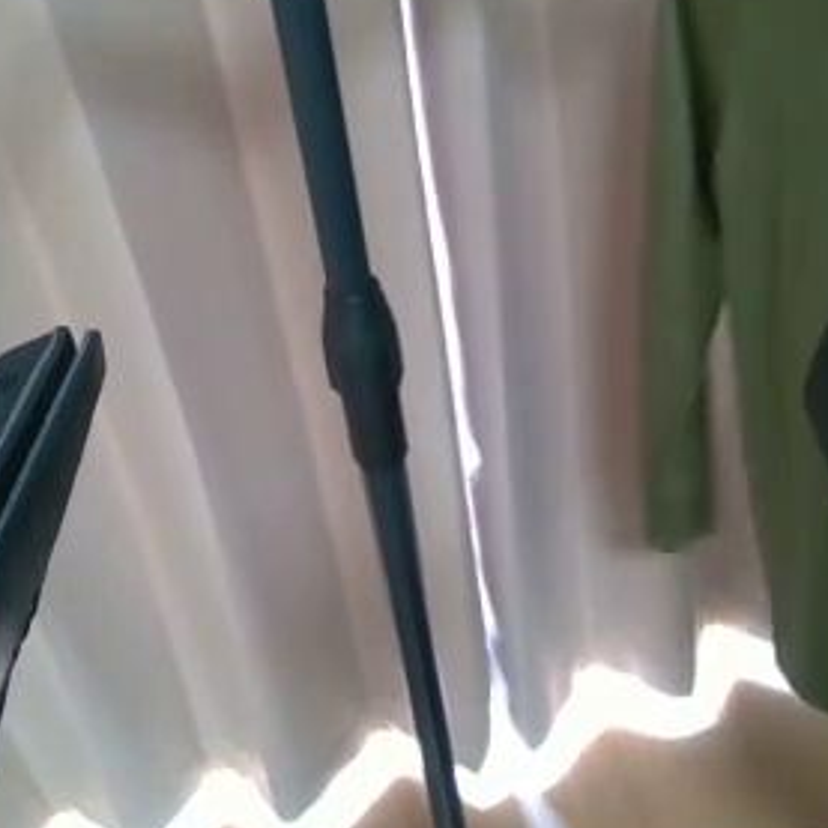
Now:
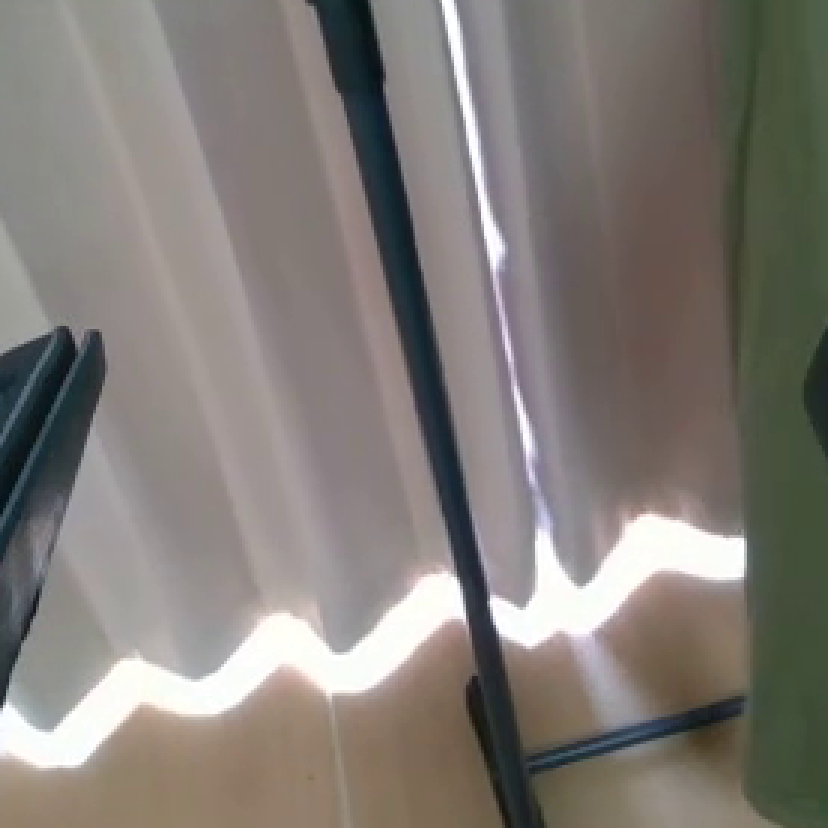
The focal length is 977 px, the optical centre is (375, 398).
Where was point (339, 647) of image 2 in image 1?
[287, 814]
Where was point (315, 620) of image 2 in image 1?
[262, 782]
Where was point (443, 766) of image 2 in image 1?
out of view
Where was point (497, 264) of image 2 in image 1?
[469, 461]
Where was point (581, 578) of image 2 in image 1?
[533, 738]
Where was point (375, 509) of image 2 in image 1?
[330, 683]
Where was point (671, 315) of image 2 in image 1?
[638, 506]
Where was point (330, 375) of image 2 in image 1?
[291, 565]
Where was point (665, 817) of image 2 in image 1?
out of view
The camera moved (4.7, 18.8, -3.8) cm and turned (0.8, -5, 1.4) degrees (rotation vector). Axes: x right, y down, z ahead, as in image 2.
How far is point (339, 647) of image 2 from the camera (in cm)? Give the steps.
In image 1: (287, 814)
Lens distortion: small
Without the rotation = (287, 814) rotated by (-0.8, 5, -1.4) degrees = (383, 830)
Shift in y = 830 - 647 = 183 px
Pixels from centre = 830 - 398 = 432 px
Depth = (focal length * move down - pixels from centre * move ahead) / shift = (977 * 18.8 - 432 * (-3.8)) / 183 = (18367.6 - (-1641.6)) / 183 = 20009.2 / 183 = 109.3 cm
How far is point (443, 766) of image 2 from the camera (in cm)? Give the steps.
In image 1: out of view, so can't triangulate
Depth by eye ~ 104.5 cm
